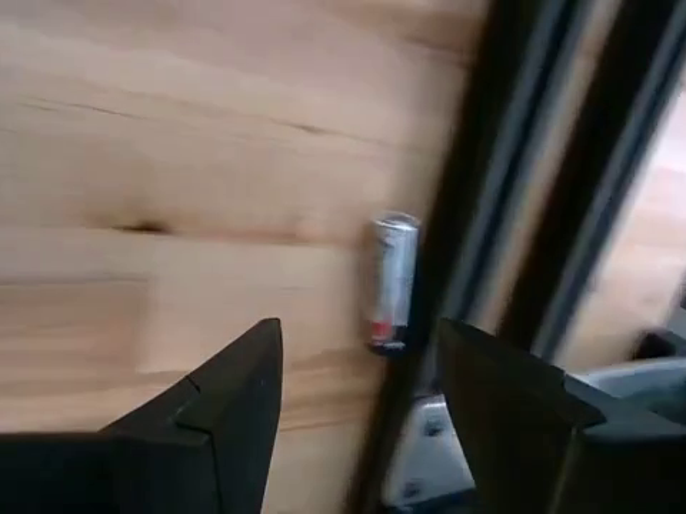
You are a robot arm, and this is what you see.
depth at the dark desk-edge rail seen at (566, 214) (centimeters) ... 19.3
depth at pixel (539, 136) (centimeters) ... 15.8
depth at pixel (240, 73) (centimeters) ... 12.5
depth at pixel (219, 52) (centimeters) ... 12.0
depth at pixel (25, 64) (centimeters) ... 10.2
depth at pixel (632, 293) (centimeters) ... 23.9
